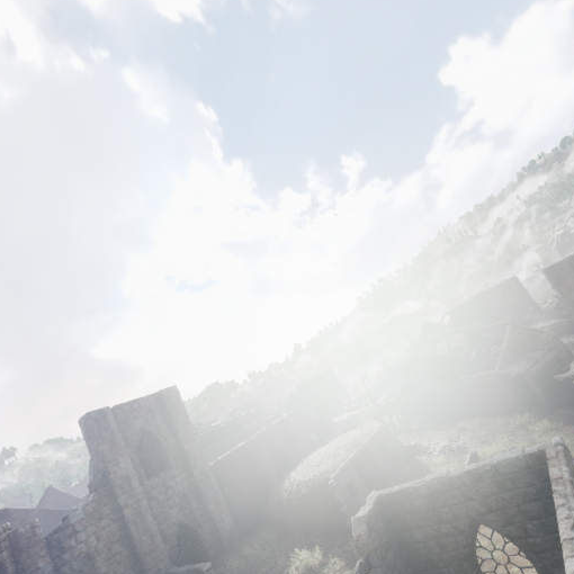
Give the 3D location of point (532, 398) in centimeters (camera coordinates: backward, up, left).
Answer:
(-2726, -917, -1991)

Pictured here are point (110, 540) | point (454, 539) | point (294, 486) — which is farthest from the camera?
point (294, 486)

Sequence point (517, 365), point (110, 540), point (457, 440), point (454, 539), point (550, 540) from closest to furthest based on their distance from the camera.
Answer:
point (550, 540) → point (454, 539) → point (110, 540) → point (457, 440) → point (517, 365)

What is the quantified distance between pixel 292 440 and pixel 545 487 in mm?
24413

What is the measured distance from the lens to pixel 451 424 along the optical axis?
3096cm

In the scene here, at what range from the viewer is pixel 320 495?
66.5 feet

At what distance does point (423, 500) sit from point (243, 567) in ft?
46.1

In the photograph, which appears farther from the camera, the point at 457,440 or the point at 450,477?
the point at 457,440

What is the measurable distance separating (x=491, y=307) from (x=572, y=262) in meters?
15.4

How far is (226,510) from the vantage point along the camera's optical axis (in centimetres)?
2302

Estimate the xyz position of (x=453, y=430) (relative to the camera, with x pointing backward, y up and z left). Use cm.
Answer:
(-2814, -1198, -1376)

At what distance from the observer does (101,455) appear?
65.7 ft

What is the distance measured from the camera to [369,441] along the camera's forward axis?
24.3m

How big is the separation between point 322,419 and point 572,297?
35.6 meters

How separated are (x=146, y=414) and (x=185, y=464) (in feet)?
13.3

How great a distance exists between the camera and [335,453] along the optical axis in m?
23.4

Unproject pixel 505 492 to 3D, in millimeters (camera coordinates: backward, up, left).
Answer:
(-9049, -5613, -5953)

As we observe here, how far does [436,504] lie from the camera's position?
10.1 metres

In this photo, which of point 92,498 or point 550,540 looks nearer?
point 550,540

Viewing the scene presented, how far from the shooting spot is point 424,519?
33.7 ft

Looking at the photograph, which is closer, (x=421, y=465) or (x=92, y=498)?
(x=92, y=498)

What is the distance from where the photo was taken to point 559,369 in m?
29.7

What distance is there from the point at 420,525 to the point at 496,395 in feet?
73.1
